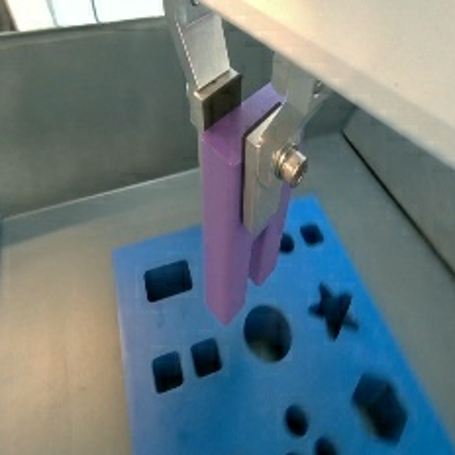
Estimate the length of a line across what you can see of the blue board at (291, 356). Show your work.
Real span ≈ 23.0 cm
Edges: (126, 375), (397, 345)
Span in pixels = √((397 − 126)² + (375 − 345)²) = 273 px
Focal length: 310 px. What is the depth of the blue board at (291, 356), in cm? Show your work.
Depth = focal length × real span / span in pixels = 310 × 23.0 / 273 = 26.1 cm
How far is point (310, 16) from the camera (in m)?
0.07
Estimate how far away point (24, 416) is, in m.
0.27
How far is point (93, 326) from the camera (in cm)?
31.6
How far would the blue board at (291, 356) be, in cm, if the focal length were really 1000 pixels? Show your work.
Depth = focal length × real span / span in pixels = 1000 × 23.0 / 273 = 84.2 cm
